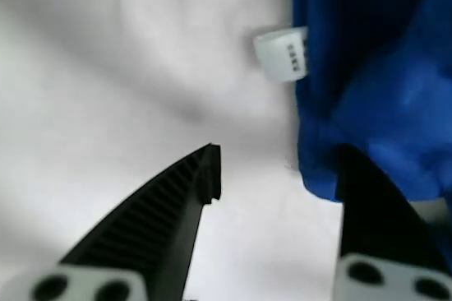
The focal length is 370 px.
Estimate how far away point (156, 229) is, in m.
0.092
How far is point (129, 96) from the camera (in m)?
0.150
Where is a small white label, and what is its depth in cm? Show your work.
Location: (283, 53)
Edges: (280, 30), (281, 82)
Size in pixels = sqrt((281 - 280)**2 + (82 - 30)**2) = 52 px
True size ~ 1.9 cm
Distance from the camera = focal length * true size / size in pixels = 370 * 1.9 / 52 = 13.5 cm
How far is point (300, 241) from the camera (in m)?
0.203
